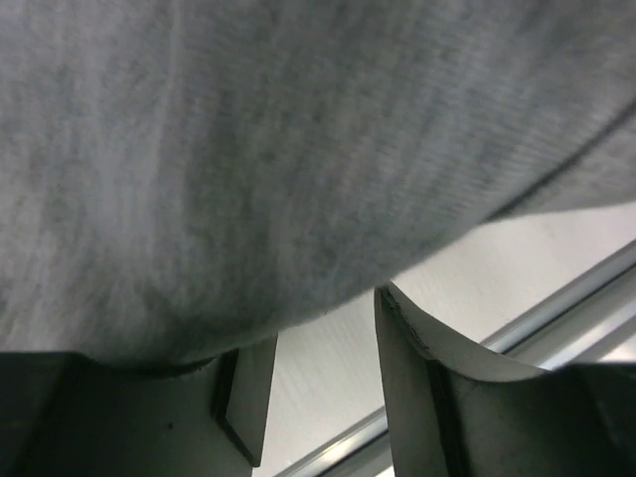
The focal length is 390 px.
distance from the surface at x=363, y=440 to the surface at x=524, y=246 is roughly 12.7 centimeters
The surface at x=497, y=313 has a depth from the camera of 19.9 centimeters.
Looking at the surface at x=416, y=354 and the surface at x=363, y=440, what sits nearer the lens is the surface at x=416, y=354.
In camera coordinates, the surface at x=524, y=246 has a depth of 20.0 centimeters.
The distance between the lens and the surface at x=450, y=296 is 19.3 centimeters.
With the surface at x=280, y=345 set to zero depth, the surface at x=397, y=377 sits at -7.2 centimeters.
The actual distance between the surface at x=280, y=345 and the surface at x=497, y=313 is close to 11.2 centimeters.
